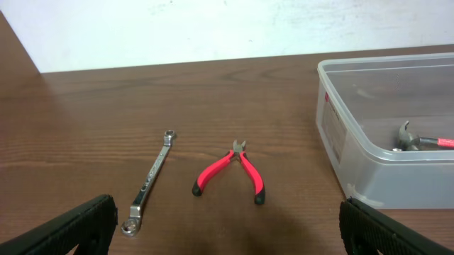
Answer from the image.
Printing this photo line by line beginning at the top, would the hammer at column 412, row 142 start printing earlier than the wrench at column 131, row 225?
a: no b: yes
b
Suppose I rotate this shot 90° counterclockwise to make it portrait. Will the red pliers at column 237, row 153 sit higher or lower in the frame than the wrench at column 131, row 225?
a: lower b: higher
b
From the camera's view, would pushing the wrench at column 131, row 225 on its right side make it slide toward the hammer at column 412, row 142?
a: yes b: no
b
